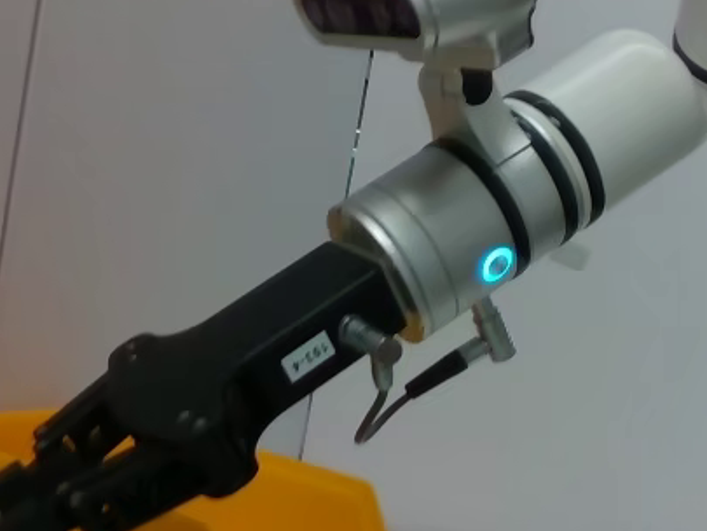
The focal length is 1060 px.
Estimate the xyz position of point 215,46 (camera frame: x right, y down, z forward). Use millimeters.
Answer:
(-89, -141, 695)

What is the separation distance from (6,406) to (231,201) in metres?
0.23

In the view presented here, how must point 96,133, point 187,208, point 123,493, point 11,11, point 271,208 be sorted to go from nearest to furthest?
point 123,493, point 11,11, point 96,133, point 187,208, point 271,208

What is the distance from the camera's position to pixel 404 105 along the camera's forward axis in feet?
2.97

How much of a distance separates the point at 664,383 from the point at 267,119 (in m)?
0.37

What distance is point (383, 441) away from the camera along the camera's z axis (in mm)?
900

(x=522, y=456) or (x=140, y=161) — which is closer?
(x=140, y=161)

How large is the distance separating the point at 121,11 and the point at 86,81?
0.05 metres

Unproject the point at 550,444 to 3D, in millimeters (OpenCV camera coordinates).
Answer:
(160, 145, 854)

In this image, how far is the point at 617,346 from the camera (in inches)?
33.09

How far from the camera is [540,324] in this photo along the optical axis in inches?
33.87

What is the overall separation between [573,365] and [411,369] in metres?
0.14

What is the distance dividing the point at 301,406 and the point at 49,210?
1.268 ft

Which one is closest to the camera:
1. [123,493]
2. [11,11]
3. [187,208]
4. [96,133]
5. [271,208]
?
[123,493]

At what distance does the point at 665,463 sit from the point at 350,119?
37.9cm

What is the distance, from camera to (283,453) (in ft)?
2.94

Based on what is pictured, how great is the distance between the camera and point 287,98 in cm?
79.3

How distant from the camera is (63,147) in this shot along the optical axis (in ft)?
1.90

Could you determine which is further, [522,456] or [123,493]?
[522,456]

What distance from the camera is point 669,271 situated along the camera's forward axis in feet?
2.73

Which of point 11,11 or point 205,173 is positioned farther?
point 205,173

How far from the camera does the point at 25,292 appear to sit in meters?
0.57

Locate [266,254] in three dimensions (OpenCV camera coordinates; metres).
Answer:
(-0.066, -0.009, 0.807)
